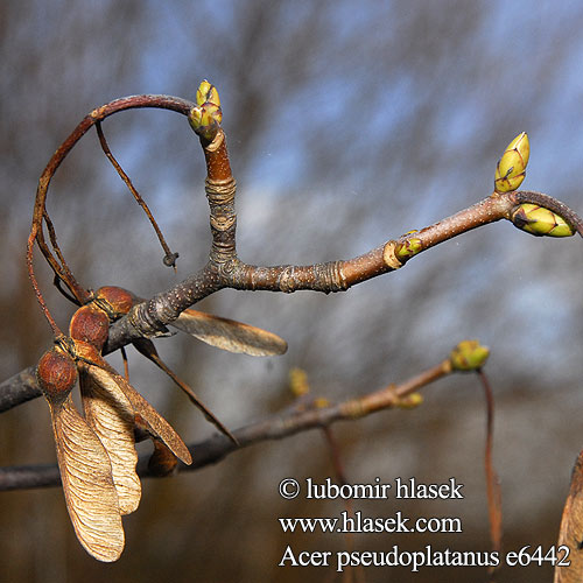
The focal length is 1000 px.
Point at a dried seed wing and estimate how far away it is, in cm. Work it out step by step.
Location: (88, 484)
Edges: (63, 401), (110, 561)
Span in the image = √((110 - 63)² + (561 - 401)²) = 167 px
Real span ≈ 2.6 cm
Depth = focal length · real span / span in the image = 1000 · 2.6 / 167 = 15.6 cm
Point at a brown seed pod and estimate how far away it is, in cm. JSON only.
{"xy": [56, 374], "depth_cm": 15.9}
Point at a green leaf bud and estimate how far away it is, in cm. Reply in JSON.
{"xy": [512, 164], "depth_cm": 15.3}
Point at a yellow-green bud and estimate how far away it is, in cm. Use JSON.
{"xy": [540, 220], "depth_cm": 14.9}
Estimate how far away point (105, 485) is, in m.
0.154
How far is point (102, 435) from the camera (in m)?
0.160
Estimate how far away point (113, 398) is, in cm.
15.9
